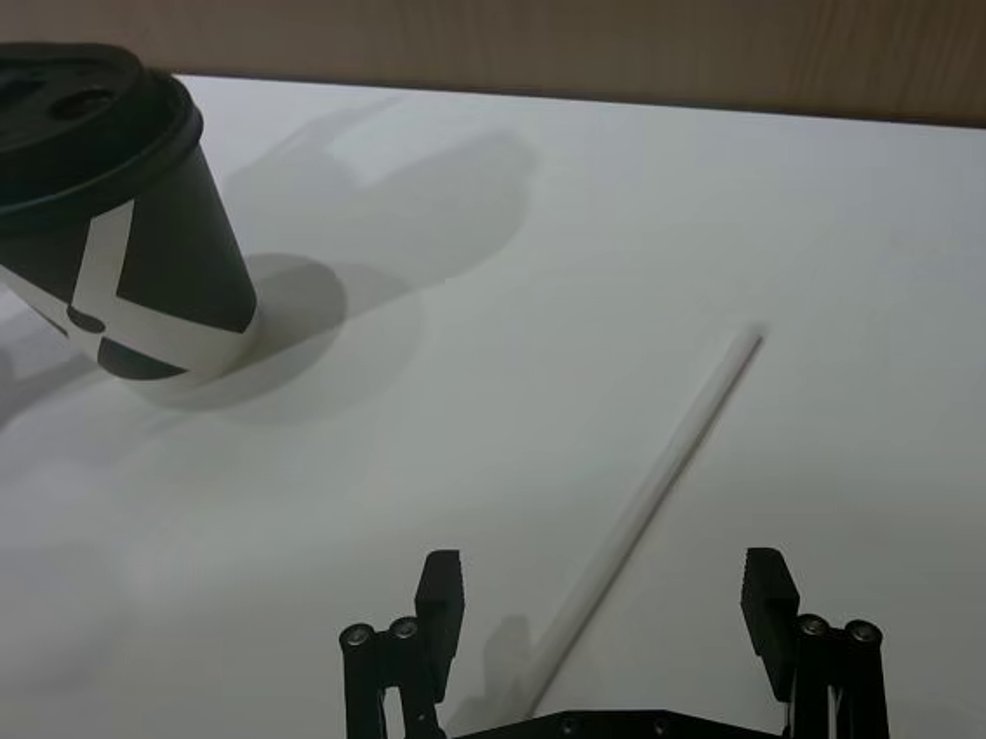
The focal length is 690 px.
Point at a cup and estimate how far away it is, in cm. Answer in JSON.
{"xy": [131, 228], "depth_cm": 21.1}
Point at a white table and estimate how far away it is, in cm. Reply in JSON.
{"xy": [974, 261], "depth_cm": 29.0}
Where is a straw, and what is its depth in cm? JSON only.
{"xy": [672, 480], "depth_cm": 23.0}
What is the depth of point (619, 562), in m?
0.212
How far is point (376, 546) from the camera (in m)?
0.222
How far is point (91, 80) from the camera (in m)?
0.211
